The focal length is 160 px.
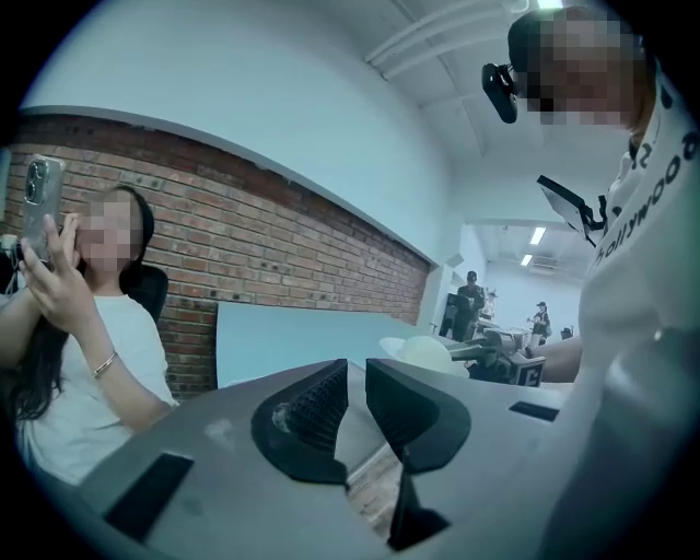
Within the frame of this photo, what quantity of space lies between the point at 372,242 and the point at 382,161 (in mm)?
611

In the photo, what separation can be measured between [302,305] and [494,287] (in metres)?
5.934

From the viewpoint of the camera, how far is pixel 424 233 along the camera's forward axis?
156.5 cm

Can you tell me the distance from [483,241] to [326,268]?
4.886m

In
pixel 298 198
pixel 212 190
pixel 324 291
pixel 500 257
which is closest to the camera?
pixel 212 190

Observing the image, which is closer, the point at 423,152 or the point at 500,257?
the point at 423,152

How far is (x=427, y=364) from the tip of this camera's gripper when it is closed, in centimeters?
16.4

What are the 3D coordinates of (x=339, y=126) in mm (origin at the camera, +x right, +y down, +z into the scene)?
(-75, -893, 766)

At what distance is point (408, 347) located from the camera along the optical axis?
0.793ft

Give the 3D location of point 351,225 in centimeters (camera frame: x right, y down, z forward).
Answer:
(-0.6, -36.7, 112.3)

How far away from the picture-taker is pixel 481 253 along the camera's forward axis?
13.212ft

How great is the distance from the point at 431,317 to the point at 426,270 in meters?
0.600

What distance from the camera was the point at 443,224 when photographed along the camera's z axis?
1.884 meters

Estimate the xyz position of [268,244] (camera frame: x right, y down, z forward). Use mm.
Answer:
(-429, -174, 786)

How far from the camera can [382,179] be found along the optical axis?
106.1cm

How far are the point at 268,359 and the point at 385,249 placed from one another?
48.45 inches

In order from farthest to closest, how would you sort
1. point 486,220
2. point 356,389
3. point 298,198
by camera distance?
1. point 486,220
2. point 298,198
3. point 356,389

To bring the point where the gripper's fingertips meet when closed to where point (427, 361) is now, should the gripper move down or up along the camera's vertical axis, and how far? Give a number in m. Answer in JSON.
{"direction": "down", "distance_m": 0.071}

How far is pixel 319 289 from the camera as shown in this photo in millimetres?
1033

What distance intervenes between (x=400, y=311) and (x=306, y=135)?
168.8 centimetres

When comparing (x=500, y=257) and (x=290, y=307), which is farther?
(x=500, y=257)

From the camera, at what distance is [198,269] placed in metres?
0.582

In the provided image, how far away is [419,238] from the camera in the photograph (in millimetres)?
1508

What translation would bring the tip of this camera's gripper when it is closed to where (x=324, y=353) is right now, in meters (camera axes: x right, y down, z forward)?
(-0.097, 0.186, 0.383)

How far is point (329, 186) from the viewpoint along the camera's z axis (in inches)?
32.03

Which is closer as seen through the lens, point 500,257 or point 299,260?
point 299,260

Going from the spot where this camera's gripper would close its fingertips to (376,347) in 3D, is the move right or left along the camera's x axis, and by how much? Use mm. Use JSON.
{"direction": "right", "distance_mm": 91}
